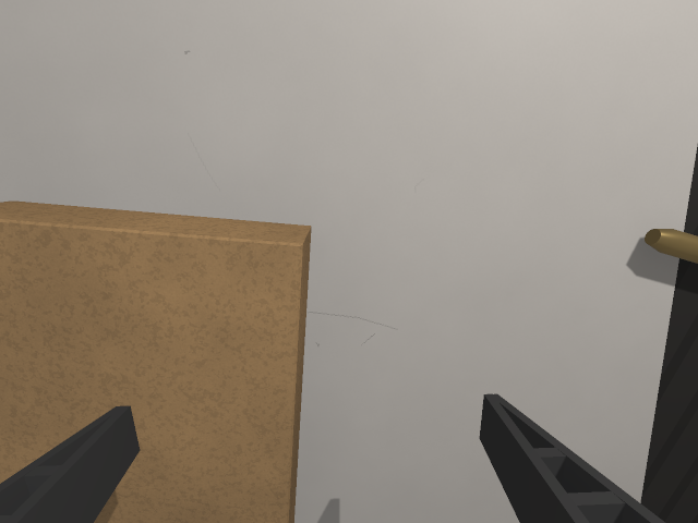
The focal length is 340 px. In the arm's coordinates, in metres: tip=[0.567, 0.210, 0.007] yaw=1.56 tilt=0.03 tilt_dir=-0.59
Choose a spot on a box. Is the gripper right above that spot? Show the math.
Box: pixel (158, 351)
Going straight down, the gripper lands at: (322, 326)
Gap right in the picture ≈ -0.057 m
Gap up in the picture ≈ 0.008 m, after correcting for the viewing angle (in raw pixels, the point is below the landing spot)
Picture right, in the arm's axes = (cos(yaw), sin(yaw)) = (cos(1.56), sin(1.56)) = (0.011, 1.000)
Picture up, in the arm's axes = (-sin(yaw), cos(yaw)) = (-1.000, 0.011)
Move = gap right · picture right + gap up · picture up = -0.057 · (0.011, 1.000) + 0.008 · (-1.000, 0.011) = (-0.009, -0.057) m
New position = tip + move = (0.567, 0.210) + (-0.009, -0.057) = (0.558, 0.153) m
Length of the move = √((-0.009)² + (-0.057)²) = 0.058 m
Lined up (within 0.02 m)? 0.058 ≥ 0.02, so no
